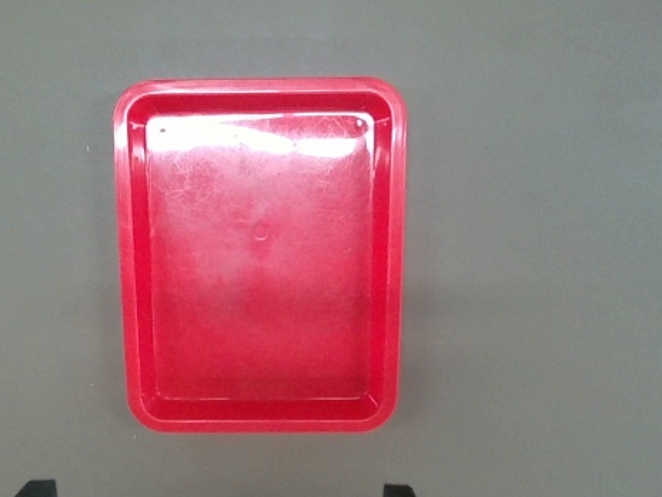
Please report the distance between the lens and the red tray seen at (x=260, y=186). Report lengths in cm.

53.1 centimeters

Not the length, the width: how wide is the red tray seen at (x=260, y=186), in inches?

10.3 inches

